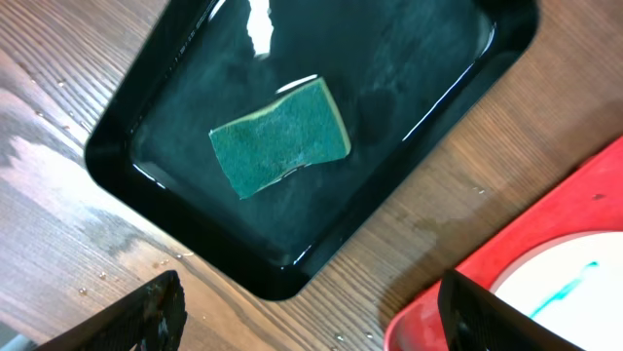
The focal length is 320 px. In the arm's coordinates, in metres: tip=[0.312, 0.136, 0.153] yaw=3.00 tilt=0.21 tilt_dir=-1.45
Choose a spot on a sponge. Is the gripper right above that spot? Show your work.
Sponge: pixel (290, 136)
Where the gripper would land: (322, 168)
Error right in the image: about -0.022 m
Error up in the image: about 0.029 m
Image right, in the arm's axes = (cos(yaw), sin(yaw)) = (cos(3.00), sin(3.00)) = (-0.990, 0.141)
Image up, in the arm's axes = (-sin(yaw), cos(yaw)) = (-0.141, -0.990)
Move = error right * image right + error up * image up = -0.022 * (-0.990, 0.141) + 0.029 * (-0.141, -0.990) = (0.018, -0.032) m
Goal = tip + move = (0.312, 0.136) + (0.018, -0.032) = (0.330, 0.104) m
Distance to move = sqrt(0.018^2 + (-0.032)^2) = 0.037 m
Lined up (within 0.02 m)? 0.037 >= 0.02, so no
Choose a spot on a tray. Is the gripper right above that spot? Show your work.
Tray: pixel (410, 57)
Where the gripper would land: (322, 168)
Error right in the image: about 0.061 m
Error up in the image: about 0.084 m
Image right, in the arm's axes = (cos(yaw), sin(yaw)) = (cos(3.00), sin(3.00)) = (-0.990, 0.141)
Image up, in the arm's axes = (-sin(yaw), cos(yaw)) = (-0.141, -0.990)
Move = error right * image right + error up * image up = 0.061 * (-0.990, 0.141) + 0.084 * (-0.141, -0.990) = (-0.072, -0.075) m
Goal = tip + move = (0.312, 0.136) + (-0.072, -0.075) = (0.240, 0.061) m
Distance to move = sqrt((-0.072)^2 + (-0.075)^2) = 0.104 m
Lined up (within 0.02 m)? 0.104 >= 0.02, so no
